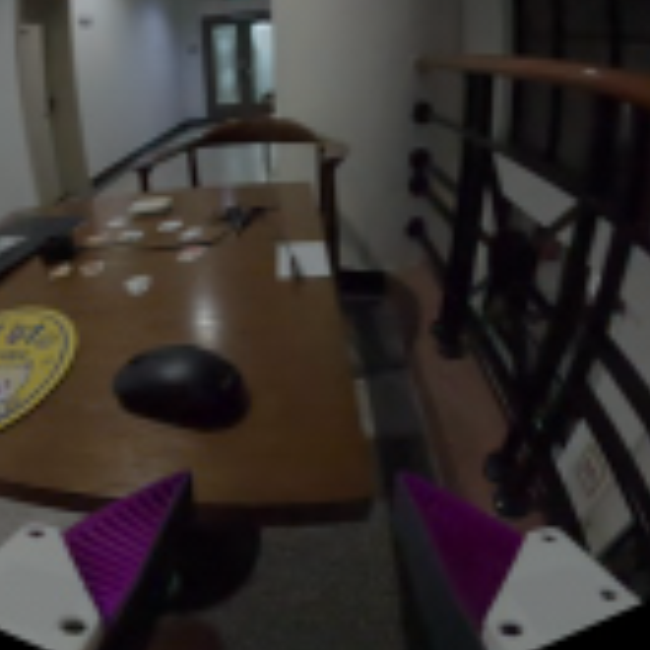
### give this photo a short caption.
gripper facing a cluttered wooden table

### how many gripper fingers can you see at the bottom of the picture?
two fingers

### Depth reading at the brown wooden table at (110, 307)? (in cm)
45 cm

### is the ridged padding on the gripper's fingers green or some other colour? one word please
purple

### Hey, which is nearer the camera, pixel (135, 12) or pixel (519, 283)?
pixel (519, 283)

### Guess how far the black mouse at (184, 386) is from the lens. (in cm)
30 cm

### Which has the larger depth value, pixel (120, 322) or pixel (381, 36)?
pixel (381, 36)

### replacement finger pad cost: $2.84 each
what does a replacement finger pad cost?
$2.84 each

